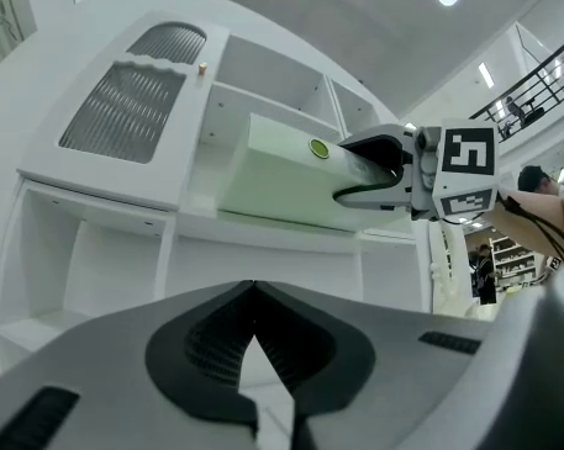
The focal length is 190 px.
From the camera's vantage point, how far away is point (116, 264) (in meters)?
0.36

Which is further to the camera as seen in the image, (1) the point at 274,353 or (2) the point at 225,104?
(2) the point at 225,104

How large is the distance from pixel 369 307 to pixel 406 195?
0.17m

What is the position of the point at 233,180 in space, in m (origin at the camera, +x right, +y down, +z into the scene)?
(-0.058, -0.053, 0.214)

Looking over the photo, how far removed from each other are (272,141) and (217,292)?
15.2 centimetres

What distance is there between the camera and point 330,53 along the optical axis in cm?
342.8

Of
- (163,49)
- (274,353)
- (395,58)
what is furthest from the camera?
(395,58)

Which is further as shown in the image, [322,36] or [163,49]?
[322,36]

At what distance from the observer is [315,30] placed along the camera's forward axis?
2.87 metres

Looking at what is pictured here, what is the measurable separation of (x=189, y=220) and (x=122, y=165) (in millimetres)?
141

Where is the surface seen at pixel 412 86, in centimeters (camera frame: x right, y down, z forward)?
(339.8, -319.7, 342.9)

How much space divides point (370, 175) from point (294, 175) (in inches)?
4.42

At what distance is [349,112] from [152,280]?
0.99 metres

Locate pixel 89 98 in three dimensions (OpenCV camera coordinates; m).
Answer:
(-0.358, -0.225, 0.184)

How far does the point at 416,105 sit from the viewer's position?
3585 mm

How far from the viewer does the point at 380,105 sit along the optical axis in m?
1.42

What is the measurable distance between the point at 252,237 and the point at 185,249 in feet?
0.61

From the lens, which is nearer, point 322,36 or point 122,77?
point 122,77

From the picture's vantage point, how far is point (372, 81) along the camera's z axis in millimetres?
4199

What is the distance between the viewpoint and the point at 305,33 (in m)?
2.94

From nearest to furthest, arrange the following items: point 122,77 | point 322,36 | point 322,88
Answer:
point 122,77
point 322,88
point 322,36

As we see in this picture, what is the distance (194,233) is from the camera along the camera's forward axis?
415 mm

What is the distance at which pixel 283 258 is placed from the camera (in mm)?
592
